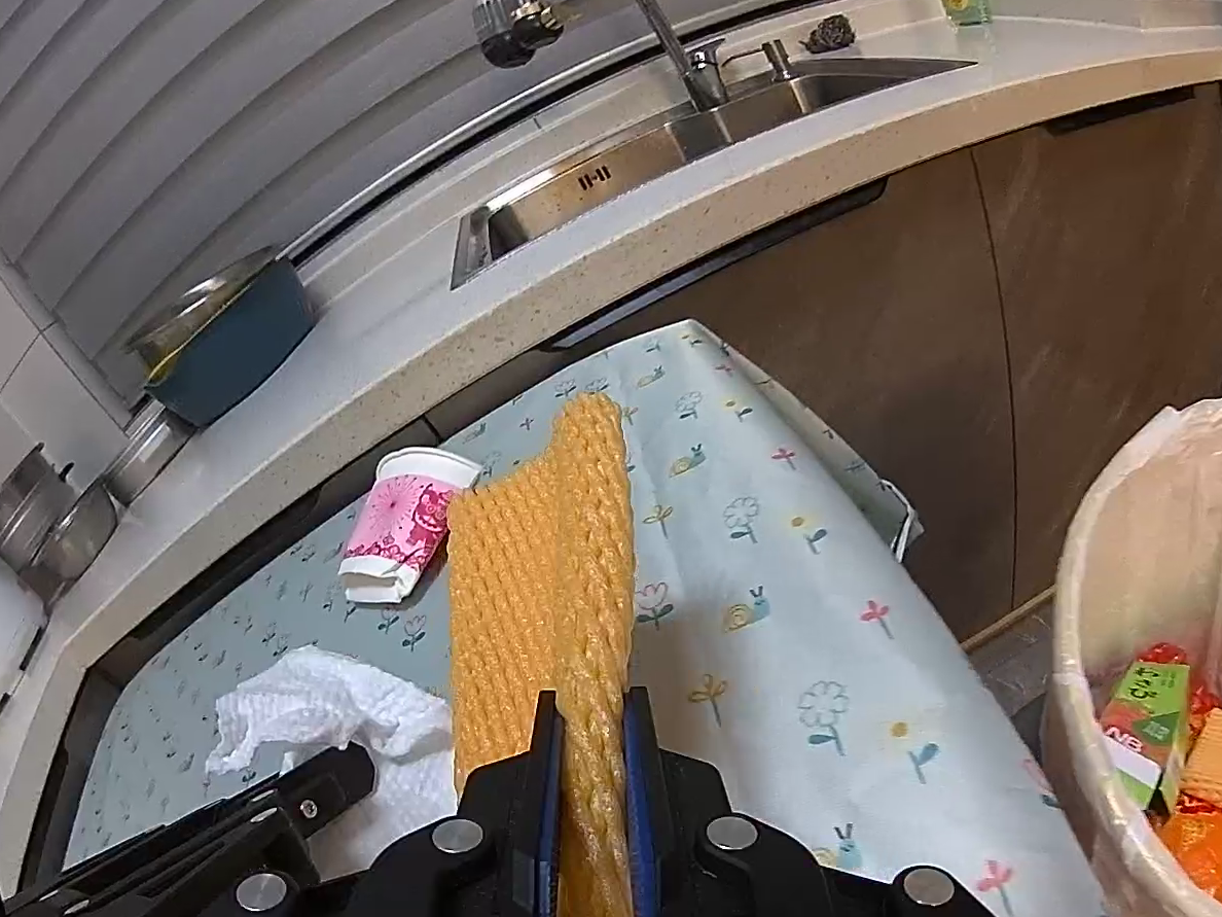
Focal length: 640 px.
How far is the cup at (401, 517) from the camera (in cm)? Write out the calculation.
Real size ≈ 10.1 cm
Edges: (355, 602), (439, 449)
Apparent size = √((439 - 355)² + (602 - 449)²) = 175 px
Depth = focal length × real size / apparent size = 640 × 10.1 / 175 = 36.9 cm
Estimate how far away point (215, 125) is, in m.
0.696
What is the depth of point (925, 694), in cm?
17.1
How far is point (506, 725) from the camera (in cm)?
13.6
